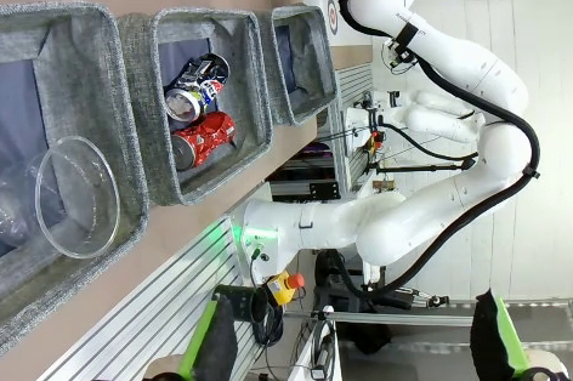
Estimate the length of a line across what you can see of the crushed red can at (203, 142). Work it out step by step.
True span ≈ 4.2 cm
Edges: (194, 125), (209, 153)
Span in pixels = √((209 − 194)² + (153 − 125)²) = 32 px
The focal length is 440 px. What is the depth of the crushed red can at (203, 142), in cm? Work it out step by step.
Distance from the camera = focal length × true span / span in pixels = 440 × 4.2 / 32 = 57.8 cm
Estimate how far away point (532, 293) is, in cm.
402.4
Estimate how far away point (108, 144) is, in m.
0.385
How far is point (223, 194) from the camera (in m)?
0.708
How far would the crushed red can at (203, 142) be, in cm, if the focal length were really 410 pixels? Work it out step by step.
Distance from the camera = focal length × true span / span in pixels = 410 × 4.2 / 32 = 53.8 cm
